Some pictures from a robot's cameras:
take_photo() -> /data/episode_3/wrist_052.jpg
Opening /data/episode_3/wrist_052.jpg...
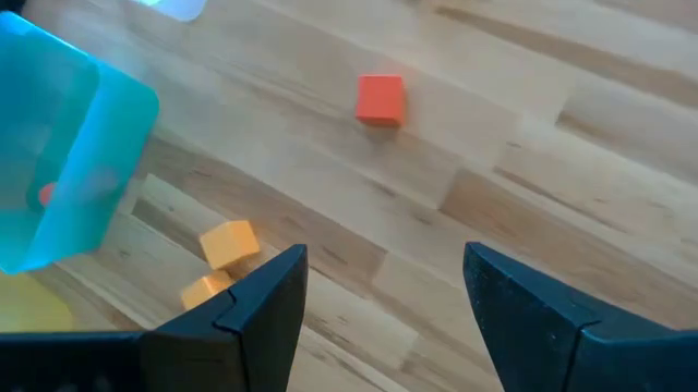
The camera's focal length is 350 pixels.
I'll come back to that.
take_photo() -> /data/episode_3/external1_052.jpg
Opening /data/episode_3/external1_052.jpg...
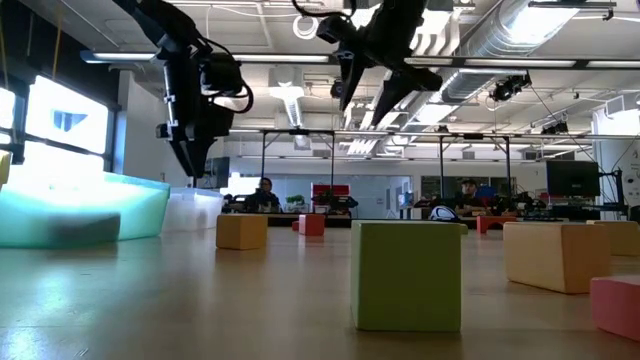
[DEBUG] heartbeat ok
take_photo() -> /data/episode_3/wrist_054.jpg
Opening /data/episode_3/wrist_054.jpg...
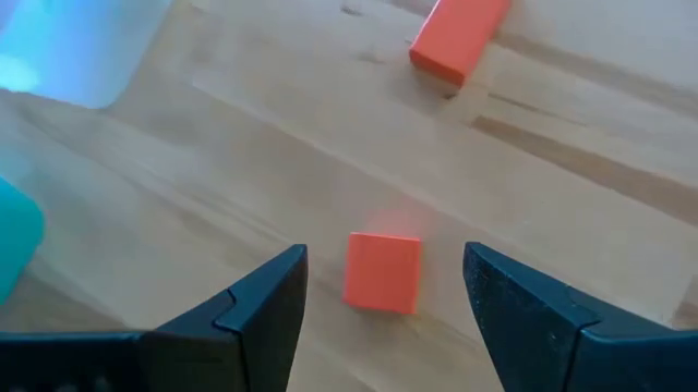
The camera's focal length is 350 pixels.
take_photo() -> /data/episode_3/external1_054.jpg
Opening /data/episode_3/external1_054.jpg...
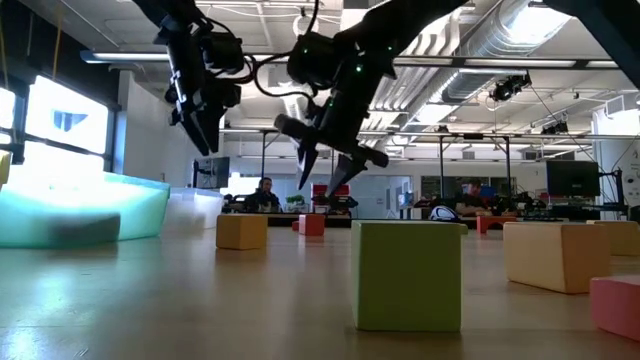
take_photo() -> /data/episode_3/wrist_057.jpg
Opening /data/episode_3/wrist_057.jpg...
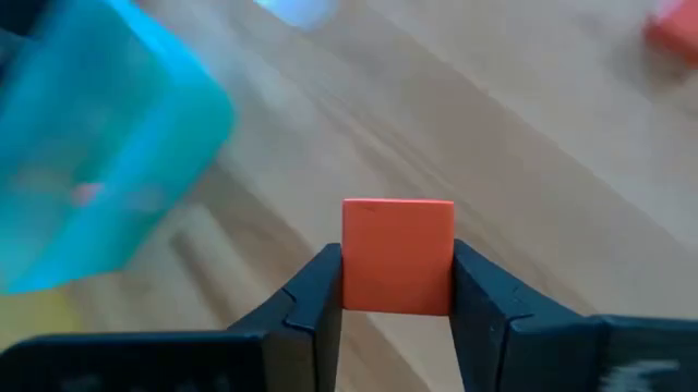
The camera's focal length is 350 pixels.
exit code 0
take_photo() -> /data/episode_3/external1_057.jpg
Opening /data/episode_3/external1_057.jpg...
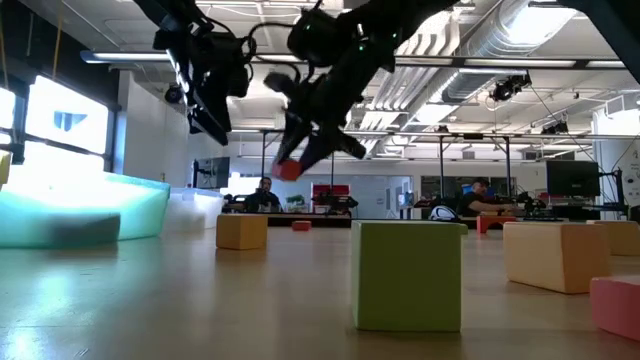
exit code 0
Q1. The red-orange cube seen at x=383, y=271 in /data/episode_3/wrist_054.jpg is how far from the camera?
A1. Approximately 15 centimeters

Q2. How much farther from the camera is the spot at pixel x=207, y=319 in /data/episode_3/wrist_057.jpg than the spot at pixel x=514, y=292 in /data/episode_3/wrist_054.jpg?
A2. 17 centimeters

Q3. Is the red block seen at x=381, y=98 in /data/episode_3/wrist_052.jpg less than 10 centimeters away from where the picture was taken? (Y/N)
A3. N

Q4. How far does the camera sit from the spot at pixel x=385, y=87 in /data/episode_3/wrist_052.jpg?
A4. Approximately 25 centimeters

